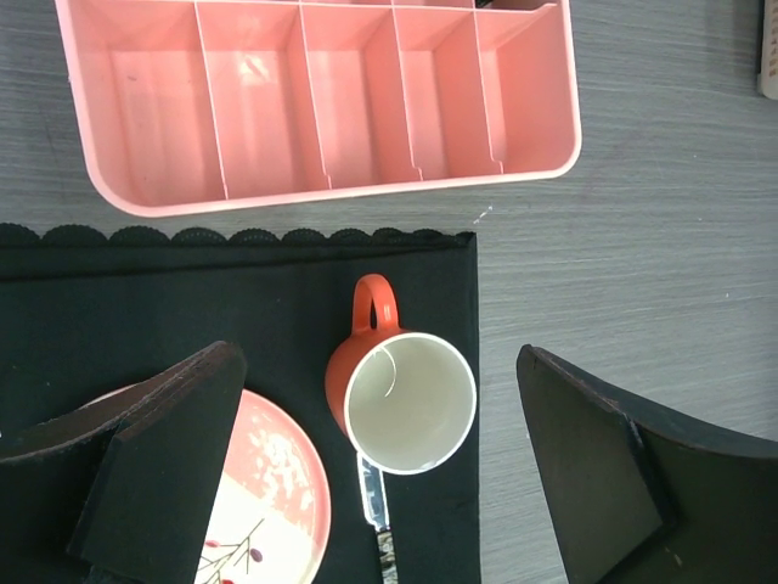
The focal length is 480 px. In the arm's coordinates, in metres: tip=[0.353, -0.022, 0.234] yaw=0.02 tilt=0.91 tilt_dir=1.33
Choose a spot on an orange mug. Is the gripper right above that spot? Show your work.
Orange mug: at (401, 386)
Where the gripper would land: (290, 317)
Error right in the picture ≈ 0.079 m
Error up in the picture ≈ -0.052 m
Picture right, in the arm's axes = (cos(yaw), sin(yaw)) = (cos(0.02), sin(0.02)) = (1.000, 0.020)
Picture up, in the arm's axes = (-sin(yaw), cos(yaw)) = (-0.020, 1.000)
Move = error right × picture right + error up × picture up = 0.079 × (1.000, 0.020) + (-0.052) × (-0.020, 1.000) = (0.080, -0.050) m
Goal = tip + move = (0.353, -0.022) + (0.080, -0.050) = (0.433, -0.072) m
Length of the move = √(0.080² + (-0.050)²) = 0.094 m
Lined up (within 0.02 m)? 0.094 ≥ 0.02, so no
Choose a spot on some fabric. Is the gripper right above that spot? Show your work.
Fabric: at (92, 327)
Where the gripper would land: (290, 317)
Error right in the picture ≈ -0.127 m
Error up in the picture ≈ -0.004 m
Picture right, in the arm's axes = (cos(yaw), sin(yaw)) = (cos(0.02), sin(0.02)) = (1.000, 0.020)
Picture up, in the arm's axes = (-sin(yaw), cos(yaw)) = (-0.020, 1.000)
Move = error right × picture right + error up × picture up = -0.127 × (1.000, 0.020) + (-0.004) × (-0.020, 1.000) = (-0.127, -0.007) m
Goal = tip + move = (0.353, -0.022) + (-0.127, -0.007) = (0.226, -0.029) m
Length of the move = √((-0.127)² + (-0.007)²) = 0.127 m
Lined up (within 0.02 m)? 0.127 ≥ 0.02, so no
